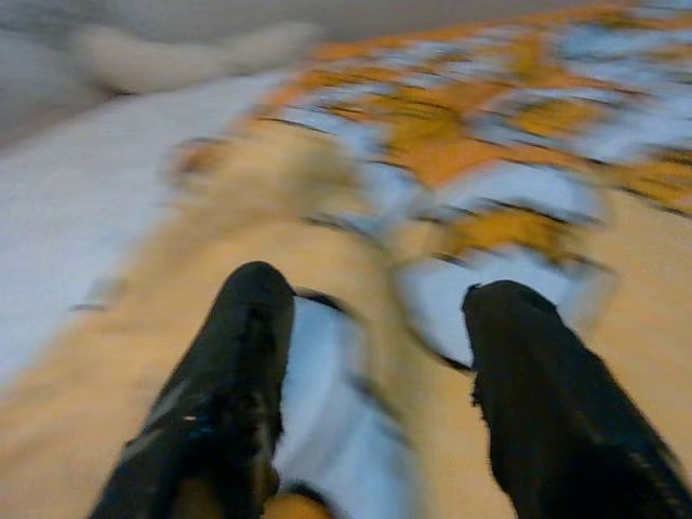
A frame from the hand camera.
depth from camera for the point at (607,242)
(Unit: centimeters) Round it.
32 centimeters.

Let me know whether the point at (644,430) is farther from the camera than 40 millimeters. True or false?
True.

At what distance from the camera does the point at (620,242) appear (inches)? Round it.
13 inches.

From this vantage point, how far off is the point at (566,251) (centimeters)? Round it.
32 centimeters.

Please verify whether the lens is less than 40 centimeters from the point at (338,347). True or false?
True.

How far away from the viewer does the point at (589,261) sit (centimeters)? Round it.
31 centimeters.

